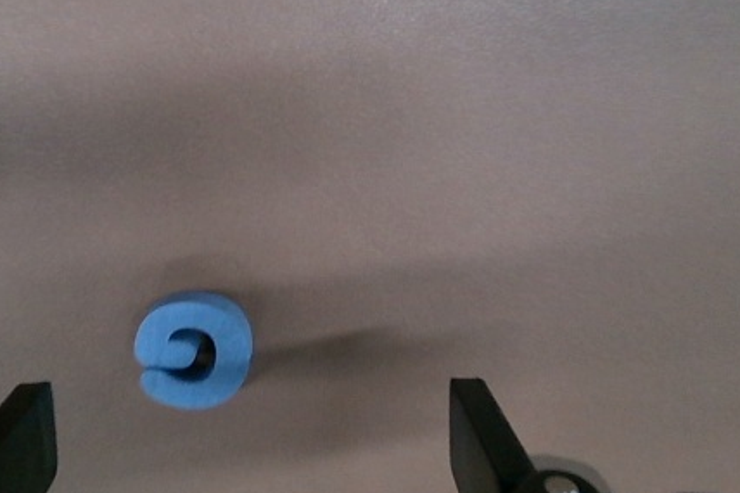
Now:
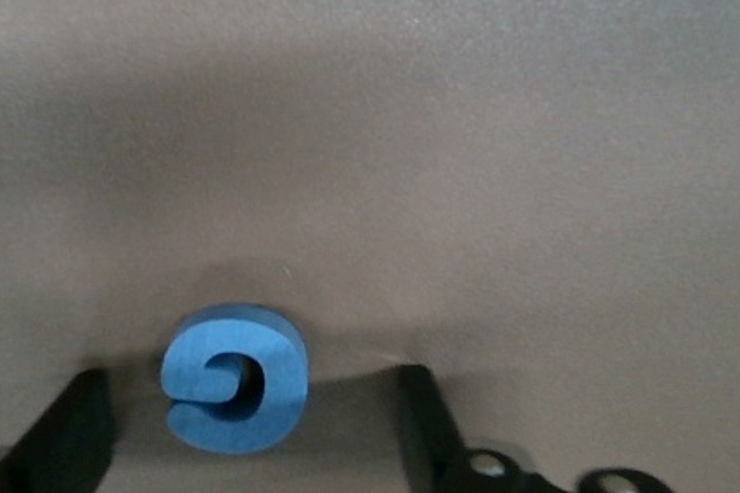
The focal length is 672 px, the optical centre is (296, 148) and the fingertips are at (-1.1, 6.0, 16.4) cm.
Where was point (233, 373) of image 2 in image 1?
[191, 344]
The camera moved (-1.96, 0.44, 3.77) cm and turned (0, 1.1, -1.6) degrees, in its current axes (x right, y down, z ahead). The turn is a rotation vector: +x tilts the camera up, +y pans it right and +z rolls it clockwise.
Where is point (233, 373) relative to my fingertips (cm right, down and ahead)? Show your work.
Match in image 1: (191, 344)
Lens distortion: small
With the camera's turn undone = (191, 344) rotated by (0, -1.1, 1.6) degrees = (172, 341)
Parallax in x = 172 - 233 = -61 px
Pixels from centre = 172 - 296 = -124 px
Depth = (focal length * move right - pixels from centre * move ahead) / parallax = (672 * (-1.96) - (-124) * 3.77) / (-61) = (-1317.12 - (-467.48)) / (-61) = -849.64 / (-61) = 13.9 cm
Right of the camera = (x - centre x) * depth / focal length = (233 - 296) * 13.9 / 672 = -1.3 cm
Down from the camera = (y - centre y) * depth / focal length = (373 - 148) * 13.9 / 672 = 4.7 cm
From the fingertips = (right, down, depth) - fingertips = (-1.3, 4.7, 13.9) - (-1.1, 6.0, 16.4) = (-0.2, -1.3, -2.5) cm
Between the fingers? maybe
